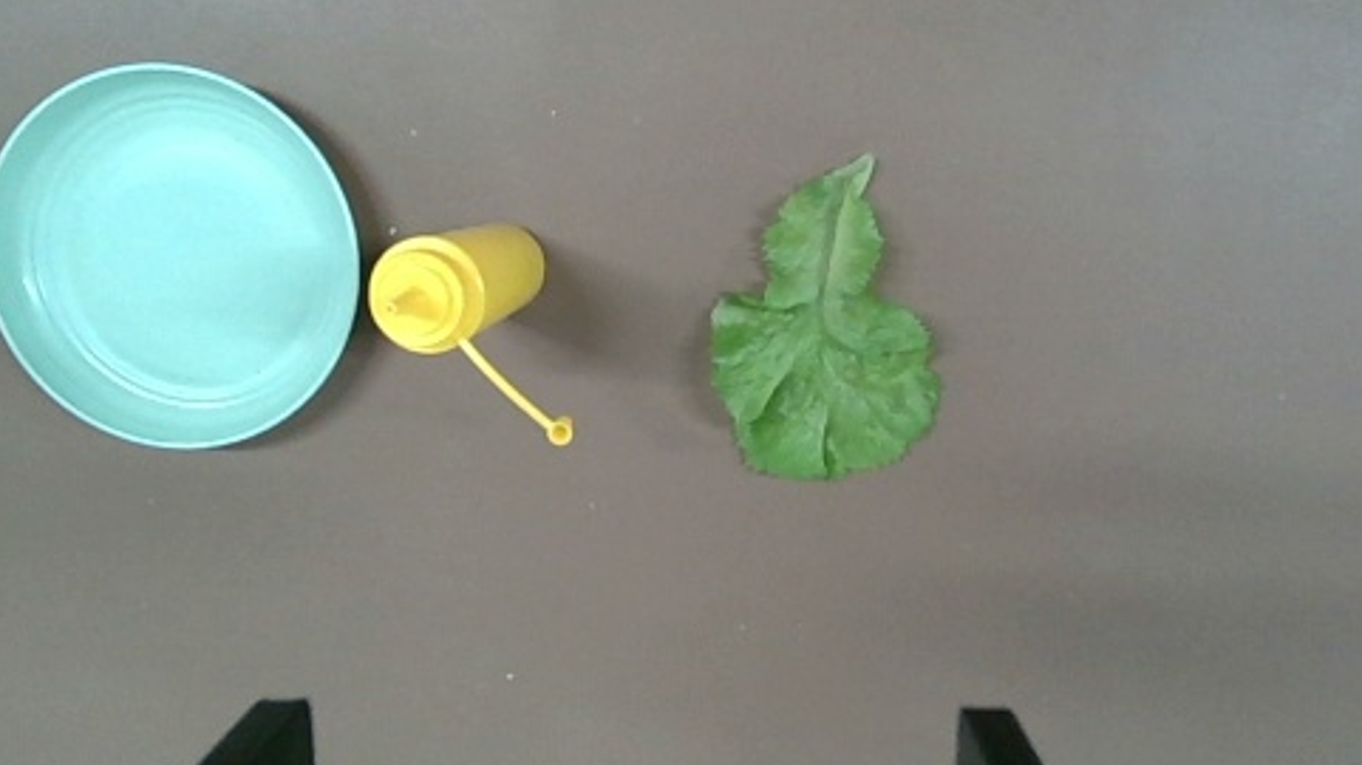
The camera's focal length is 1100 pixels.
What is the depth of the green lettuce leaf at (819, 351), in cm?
58.2
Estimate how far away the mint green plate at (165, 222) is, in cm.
57.0
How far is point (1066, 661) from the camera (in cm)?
60.6
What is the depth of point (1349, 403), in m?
0.58
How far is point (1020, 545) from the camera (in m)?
0.60
